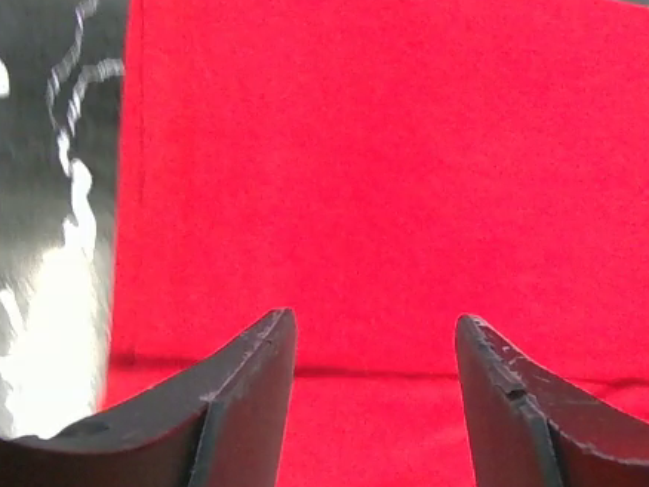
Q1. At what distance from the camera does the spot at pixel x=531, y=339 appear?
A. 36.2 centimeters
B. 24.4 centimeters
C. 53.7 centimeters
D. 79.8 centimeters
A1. A

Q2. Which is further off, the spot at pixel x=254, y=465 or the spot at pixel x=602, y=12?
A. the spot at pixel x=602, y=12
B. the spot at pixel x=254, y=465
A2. A

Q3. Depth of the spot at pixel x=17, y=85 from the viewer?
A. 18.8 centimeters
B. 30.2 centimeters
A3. B

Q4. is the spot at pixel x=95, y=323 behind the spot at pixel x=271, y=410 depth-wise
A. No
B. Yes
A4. B

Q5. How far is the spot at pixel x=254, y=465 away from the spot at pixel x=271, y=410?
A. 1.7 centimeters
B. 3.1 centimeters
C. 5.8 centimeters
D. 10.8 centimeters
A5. A

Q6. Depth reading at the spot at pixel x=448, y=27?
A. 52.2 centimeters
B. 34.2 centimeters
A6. B

